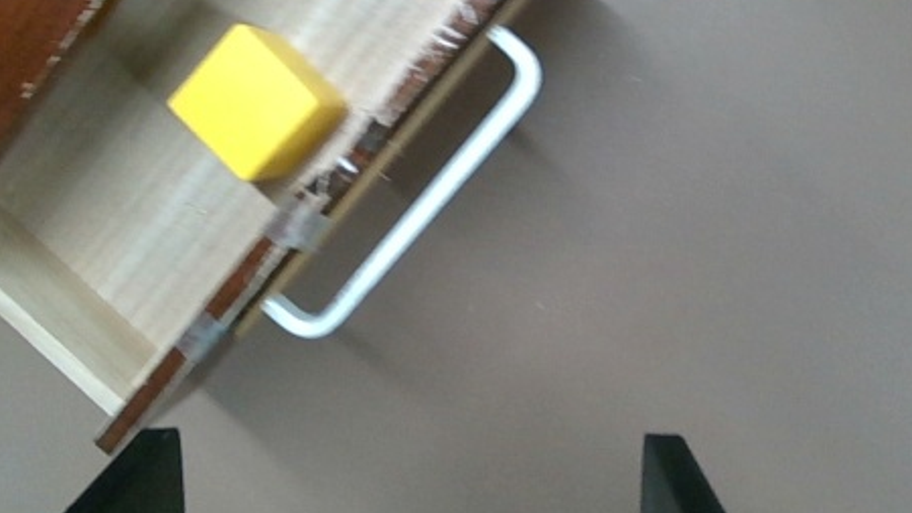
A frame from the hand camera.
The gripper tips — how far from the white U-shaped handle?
about 196 mm
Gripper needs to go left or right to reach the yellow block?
left
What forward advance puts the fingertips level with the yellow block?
about 178 mm
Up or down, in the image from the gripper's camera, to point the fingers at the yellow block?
up
